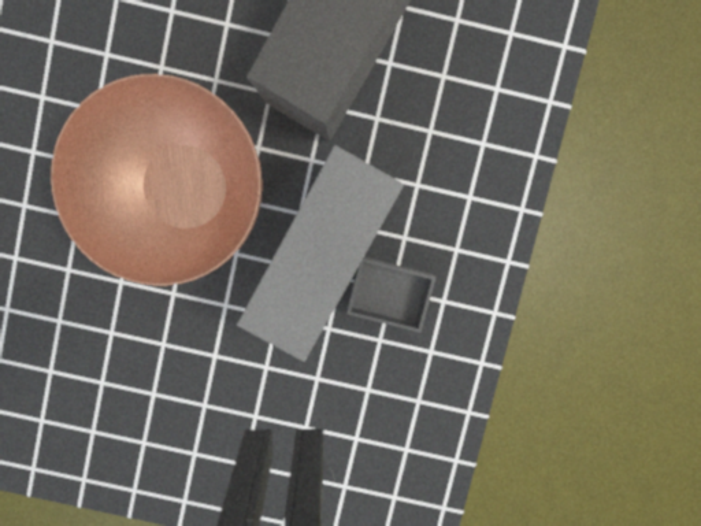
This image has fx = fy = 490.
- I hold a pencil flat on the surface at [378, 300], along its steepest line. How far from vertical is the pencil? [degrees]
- approximately 90°
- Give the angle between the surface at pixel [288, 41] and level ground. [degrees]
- approximately 0°
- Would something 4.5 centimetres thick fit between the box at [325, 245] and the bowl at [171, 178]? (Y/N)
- N
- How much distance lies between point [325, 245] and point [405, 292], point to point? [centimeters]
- approximately 14.3 centimetres
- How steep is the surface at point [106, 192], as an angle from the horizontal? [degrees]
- approximately 48°
